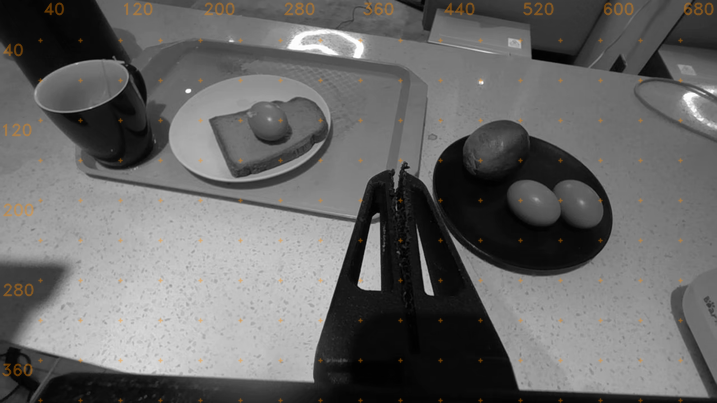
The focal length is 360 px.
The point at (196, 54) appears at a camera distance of 58.2 centimeters.
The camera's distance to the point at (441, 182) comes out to 42.3 centimeters.
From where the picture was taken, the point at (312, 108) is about 46.9 centimeters away.
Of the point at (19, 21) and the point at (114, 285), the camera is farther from the point at (19, 21).
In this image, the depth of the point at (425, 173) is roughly 45.0 centimeters.
